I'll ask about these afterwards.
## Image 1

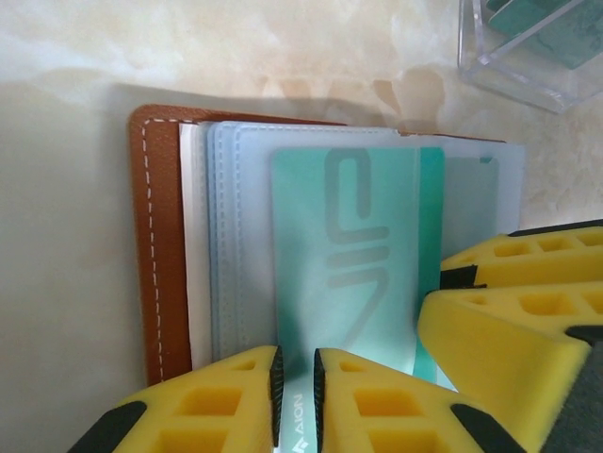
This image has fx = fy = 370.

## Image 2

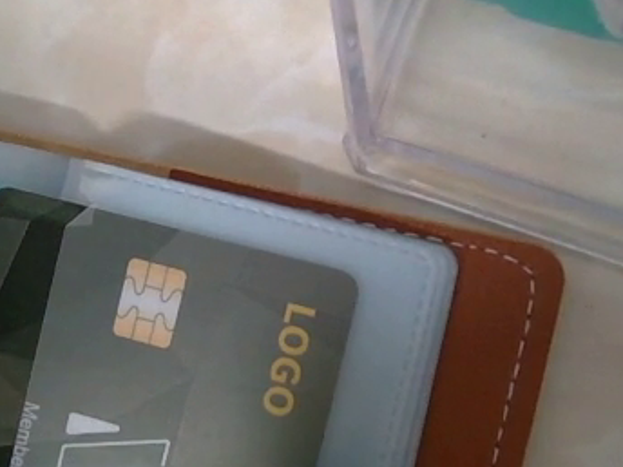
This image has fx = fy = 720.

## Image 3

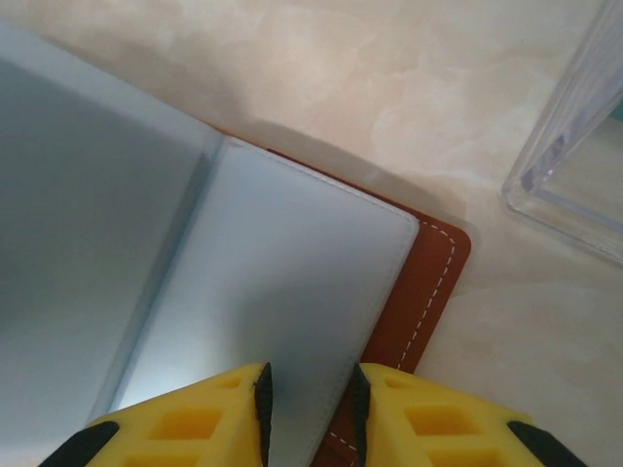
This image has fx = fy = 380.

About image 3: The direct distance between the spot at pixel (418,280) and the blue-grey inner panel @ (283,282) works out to 3 centimetres.
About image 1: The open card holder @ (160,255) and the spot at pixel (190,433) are 4 centimetres apart.
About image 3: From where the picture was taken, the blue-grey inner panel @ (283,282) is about 9 centimetres away.
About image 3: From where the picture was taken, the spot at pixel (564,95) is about 9 centimetres away.
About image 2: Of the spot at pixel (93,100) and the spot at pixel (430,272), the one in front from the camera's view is the spot at pixel (430,272).
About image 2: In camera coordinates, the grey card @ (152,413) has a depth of 10 centimetres.
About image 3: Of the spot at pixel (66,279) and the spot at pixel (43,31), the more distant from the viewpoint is the spot at pixel (43,31).
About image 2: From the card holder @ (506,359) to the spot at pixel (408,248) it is 2 centimetres.
